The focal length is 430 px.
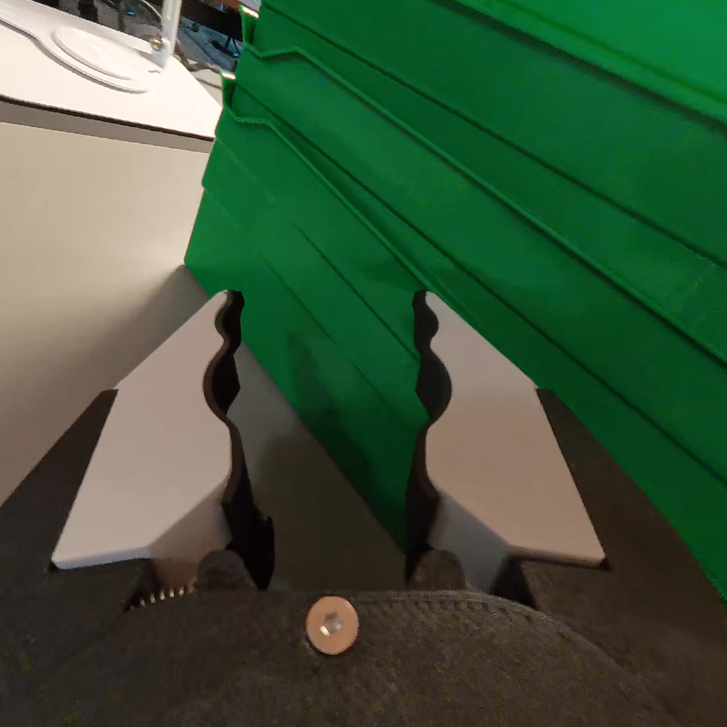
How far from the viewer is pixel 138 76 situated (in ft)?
1.090

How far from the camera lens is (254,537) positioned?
0.162m

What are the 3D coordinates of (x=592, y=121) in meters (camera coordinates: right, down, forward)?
(0.058, -0.063, 0.112)

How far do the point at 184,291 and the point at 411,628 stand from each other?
210mm

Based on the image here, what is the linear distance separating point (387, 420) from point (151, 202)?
204 millimetres

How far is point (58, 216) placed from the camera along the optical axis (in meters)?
0.201

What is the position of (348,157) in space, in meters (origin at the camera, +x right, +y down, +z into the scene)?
(-0.007, -0.077, 0.155)

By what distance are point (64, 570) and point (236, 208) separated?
17.3cm

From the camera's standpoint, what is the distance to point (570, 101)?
4.46 inches

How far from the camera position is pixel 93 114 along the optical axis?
0.269 meters

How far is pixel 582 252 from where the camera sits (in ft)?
0.395

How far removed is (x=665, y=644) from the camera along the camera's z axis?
5.8 cm

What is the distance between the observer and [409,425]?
0.172 meters

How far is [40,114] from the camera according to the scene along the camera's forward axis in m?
0.242

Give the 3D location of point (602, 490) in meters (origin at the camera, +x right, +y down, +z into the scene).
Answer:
(0.039, 0.020, 0.075)
